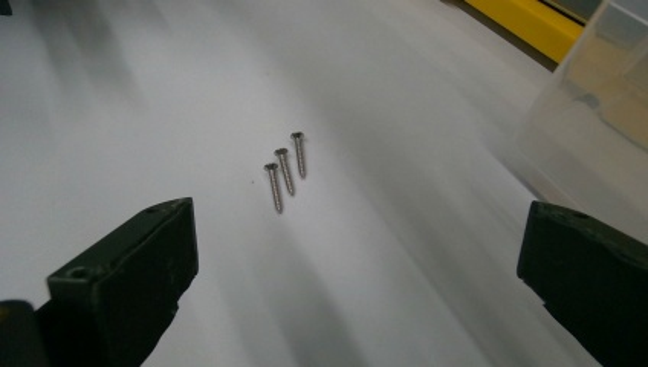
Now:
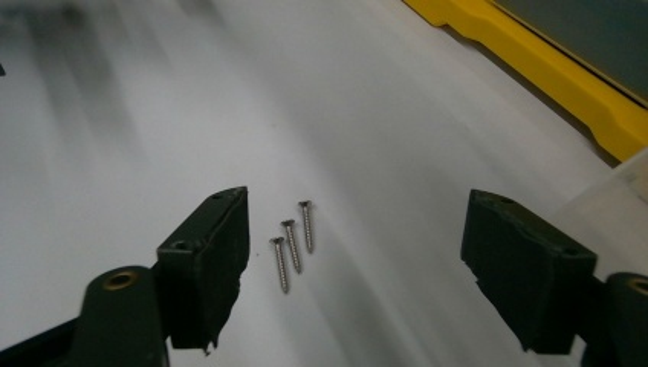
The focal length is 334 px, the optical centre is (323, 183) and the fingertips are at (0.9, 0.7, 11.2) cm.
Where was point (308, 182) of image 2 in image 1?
[300, 119]
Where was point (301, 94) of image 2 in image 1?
[293, 47]
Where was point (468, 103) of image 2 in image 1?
[452, 52]
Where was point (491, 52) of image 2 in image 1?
[474, 9]
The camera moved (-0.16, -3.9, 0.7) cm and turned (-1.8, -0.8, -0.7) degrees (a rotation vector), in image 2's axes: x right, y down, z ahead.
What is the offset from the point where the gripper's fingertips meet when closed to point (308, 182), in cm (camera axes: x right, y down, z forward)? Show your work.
Same point in image 1: (300, 119)
Lens distortion: small
Corrected for the turn = (300, 119) rotated by (1.8, 0.8, 0.7) degrees = (305, 108)
Shift in y = 108 − 182 = -74 px
Pixels from centre = 108 − 183 = -75 px
Depth = (focal length × move down − pixels from centre × move ahead) / shift = (334 × (-3.9) − (-75) × 0.7) / (-74) = (-1302.6 − (-52.5)) / (-74) = -1250.1 / (-74) = 16.9 cm
Right of the camera = (x − centre x) × depth / focal length = (308 − 323) × 16.9 / 334 = -0.8 cm
Down from the camera = (y − centre y) × depth / focal length = (182 − 183) × 16.9 / 334 = -0.1 cm
Offset = (right, down, depth) − fingertips = (-0.8, -0.1, 16.9) − (0.9, 0.7, 11.2) = (-1.7, -0.8, 5.7) cm
Would closing now pinch that exact spot? no
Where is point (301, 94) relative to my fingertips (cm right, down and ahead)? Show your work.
Same point in image 1: (293, 47)
Lens distortion: small
Corrected for the turn = (293, 47) rotated by (1.8, 0.8, 0.7) degrees = (299, 34)
Shift in y = 34 − 94 = -60 px
Pixels from centre = 34 − 183 = -149 px
Depth = (focal length × move down − pixels from centre × move ahead) / shift = (334 × (-3.9) − (-149) × 0.7) / (-60) = (-1302.6 − (-104.3)) / (-60) = -1198.3 / (-60) = 20.0 cm
Right of the camera = (x − centre x) × depth / focal length = (301 − 323) × 20.0 / 334 = -1.3 cm
Down from the camera = (y − centre y) × depth / focal length = (94 − 183) × 20.0 / 334 = -5.3 cm
Offset = (right, down, depth) − fingertips = (-1.3, -5.3, 20.0) − (0.9, 0.7, 11.2) = (-2.2, -6.0, 8.8) cm
Would closing now pinch that exact spot? no
